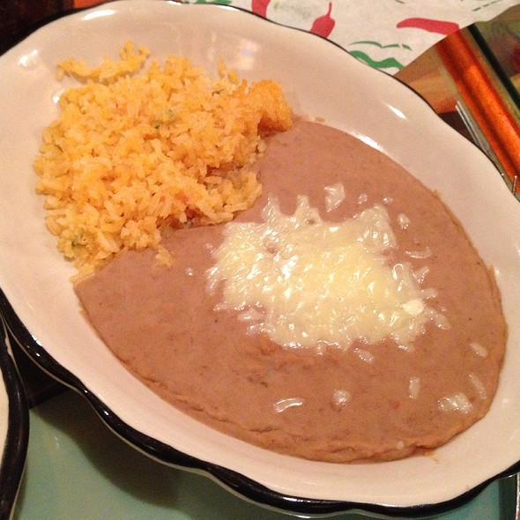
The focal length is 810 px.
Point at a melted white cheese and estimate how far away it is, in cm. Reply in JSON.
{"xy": [318, 279], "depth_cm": 33.1}
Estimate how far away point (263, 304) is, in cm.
32.8
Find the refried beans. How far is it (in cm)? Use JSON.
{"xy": [332, 375], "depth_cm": 31.8}
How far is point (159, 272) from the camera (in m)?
0.338
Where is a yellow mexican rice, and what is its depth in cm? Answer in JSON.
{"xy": [151, 152], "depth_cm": 36.1}
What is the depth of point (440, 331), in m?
0.334
